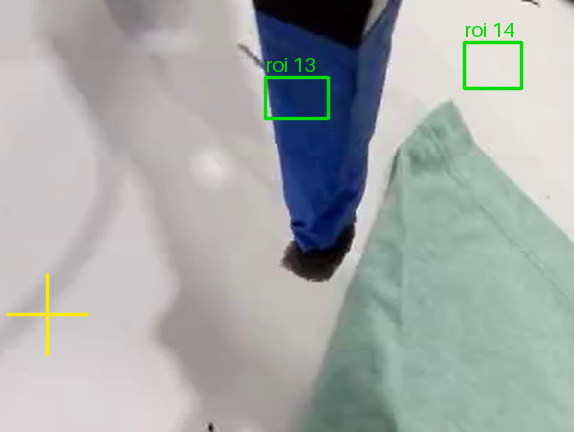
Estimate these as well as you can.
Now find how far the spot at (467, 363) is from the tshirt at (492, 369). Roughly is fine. 12 mm
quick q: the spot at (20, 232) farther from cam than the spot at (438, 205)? Nope
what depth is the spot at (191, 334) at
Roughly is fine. 228 mm
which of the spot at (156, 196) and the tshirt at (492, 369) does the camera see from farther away The tshirt at (492, 369)
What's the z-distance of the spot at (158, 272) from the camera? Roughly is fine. 230 mm
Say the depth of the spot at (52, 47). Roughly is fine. 242 mm
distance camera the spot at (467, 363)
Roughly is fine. 273 mm
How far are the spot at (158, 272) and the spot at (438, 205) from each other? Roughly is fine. 120 mm
